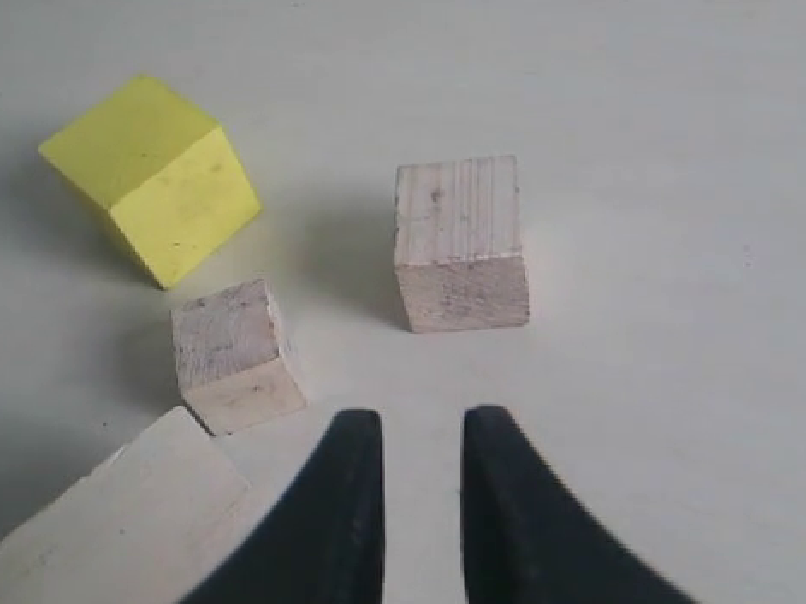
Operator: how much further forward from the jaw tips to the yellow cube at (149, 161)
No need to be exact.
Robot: 0.25 meters
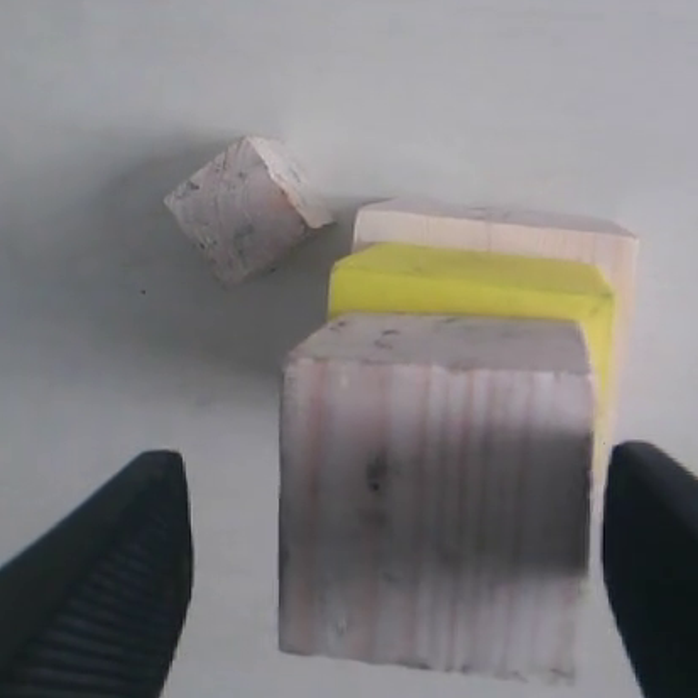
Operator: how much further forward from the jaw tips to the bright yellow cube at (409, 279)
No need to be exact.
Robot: 0.07 meters
